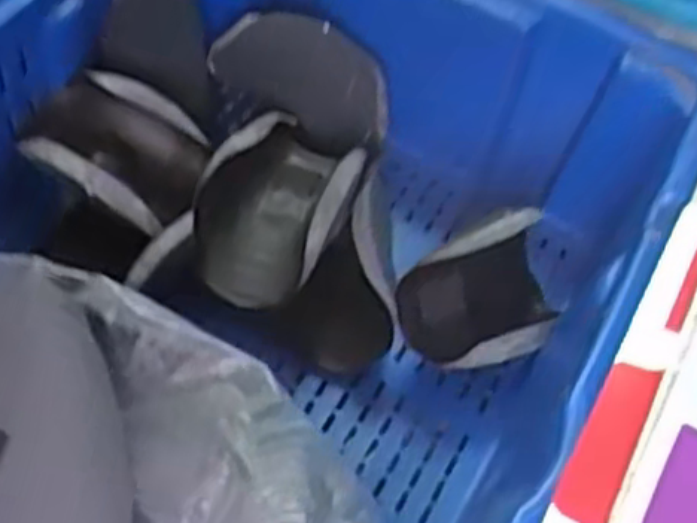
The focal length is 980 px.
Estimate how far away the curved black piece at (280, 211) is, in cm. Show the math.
Edges: (290, 116), (213, 292)
Real size ≈ 13.1 cm
Size in the image = √((290 − 213)² + (292 − 116)²) = 192 px
Distance = focal length × real size / size in the image = 980 × 13.1 / 192 = 66.9 cm
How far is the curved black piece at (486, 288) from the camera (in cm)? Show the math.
Edges: (397, 312), (557, 312)
Real size ≈ 10.5 cm
Size in the image = 557 − 397 = 160 px
Distance = focal length × real size / size in the image = 980 × 10.5 / 160 = 64.3 cm
